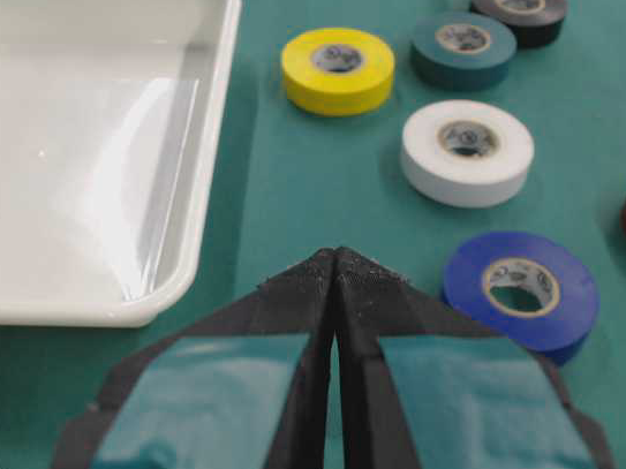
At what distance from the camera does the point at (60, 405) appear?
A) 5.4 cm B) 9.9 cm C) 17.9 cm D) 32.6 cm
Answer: D
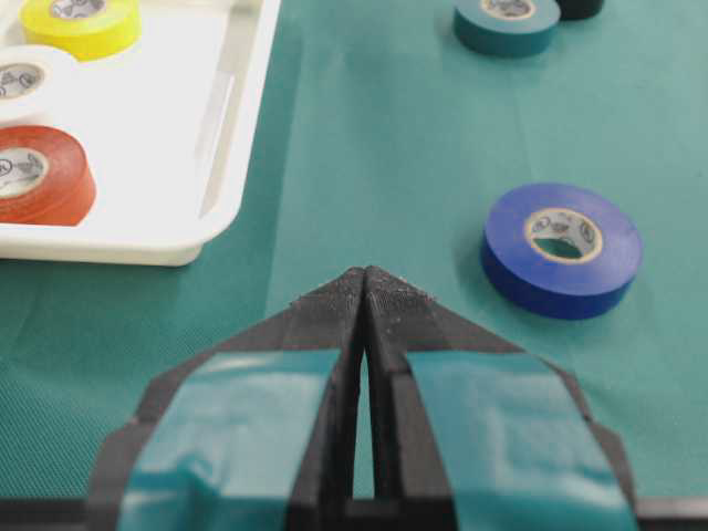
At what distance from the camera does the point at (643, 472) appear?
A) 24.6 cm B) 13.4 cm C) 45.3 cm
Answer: A
